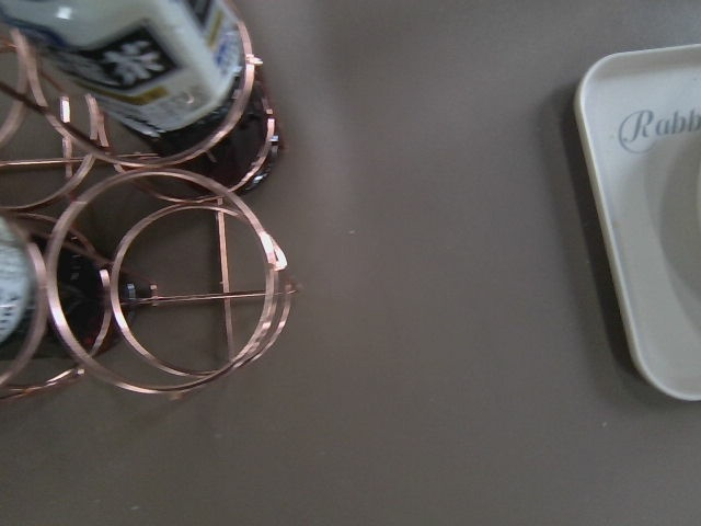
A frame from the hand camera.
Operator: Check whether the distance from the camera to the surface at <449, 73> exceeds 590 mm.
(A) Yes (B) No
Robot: (B) No
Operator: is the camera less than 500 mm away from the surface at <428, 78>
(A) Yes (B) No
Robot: (A) Yes
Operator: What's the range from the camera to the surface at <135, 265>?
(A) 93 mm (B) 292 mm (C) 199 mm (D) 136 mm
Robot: (B) 292 mm
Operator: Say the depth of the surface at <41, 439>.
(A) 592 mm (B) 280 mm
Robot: (B) 280 mm
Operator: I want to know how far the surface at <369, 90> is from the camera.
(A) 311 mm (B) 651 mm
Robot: (A) 311 mm
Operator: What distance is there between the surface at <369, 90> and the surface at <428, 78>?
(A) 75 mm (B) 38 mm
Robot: (B) 38 mm
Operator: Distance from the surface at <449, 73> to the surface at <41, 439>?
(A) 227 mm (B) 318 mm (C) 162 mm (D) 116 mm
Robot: (B) 318 mm
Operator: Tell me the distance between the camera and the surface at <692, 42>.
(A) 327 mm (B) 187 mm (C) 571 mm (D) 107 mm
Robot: (A) 327 mm
